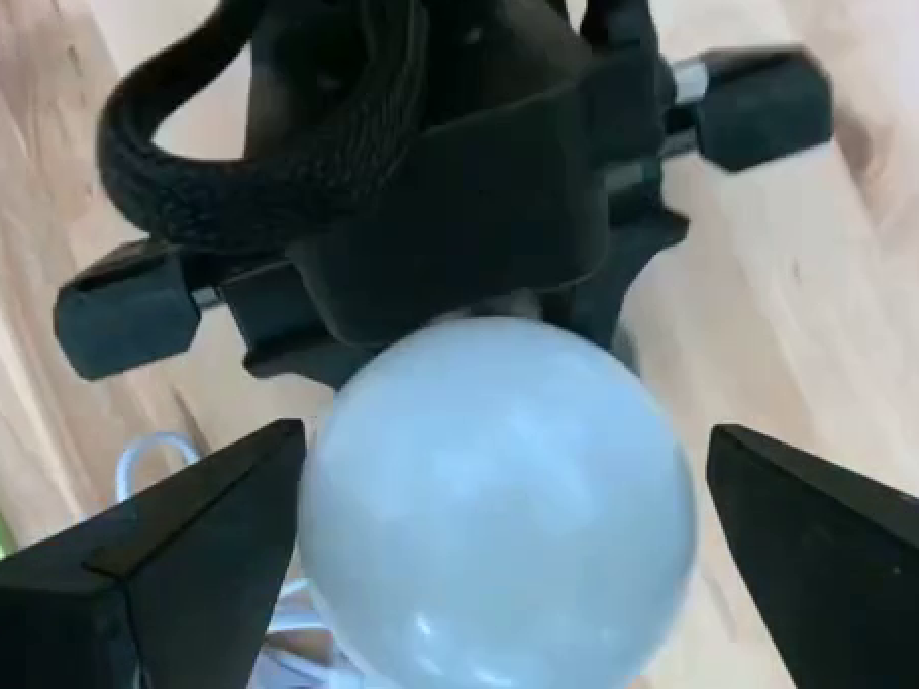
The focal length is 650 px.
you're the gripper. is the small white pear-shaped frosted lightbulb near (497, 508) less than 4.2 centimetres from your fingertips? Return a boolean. True
